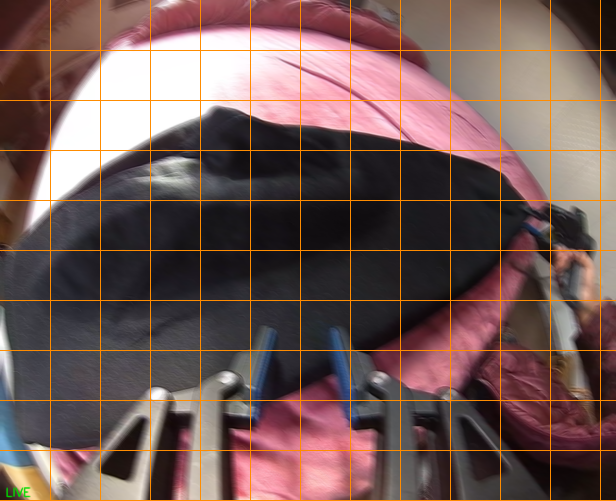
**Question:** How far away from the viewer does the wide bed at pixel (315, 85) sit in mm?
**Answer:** Roughly 307 mm.

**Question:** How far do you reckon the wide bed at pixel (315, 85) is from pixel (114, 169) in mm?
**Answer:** The distance is about 325 mm.

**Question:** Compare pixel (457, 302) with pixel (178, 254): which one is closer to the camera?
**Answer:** Pixel (178, 254) is nearer the lens.

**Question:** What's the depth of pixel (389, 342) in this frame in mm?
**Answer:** Its depth is about 148 mm.

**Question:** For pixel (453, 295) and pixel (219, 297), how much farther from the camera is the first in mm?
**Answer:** Pixel (453, 295) is farther by 39 mm.

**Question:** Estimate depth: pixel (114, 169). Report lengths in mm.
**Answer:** The depth is 146 mm.

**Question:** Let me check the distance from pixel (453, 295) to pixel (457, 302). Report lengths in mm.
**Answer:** Looks like 24 mm.

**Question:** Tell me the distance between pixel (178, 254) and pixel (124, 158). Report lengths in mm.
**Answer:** Just about 121 mm.

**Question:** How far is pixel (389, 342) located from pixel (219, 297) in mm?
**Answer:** They're about 113 mm apart.

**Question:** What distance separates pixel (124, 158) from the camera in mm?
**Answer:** 150 mm, roughly.

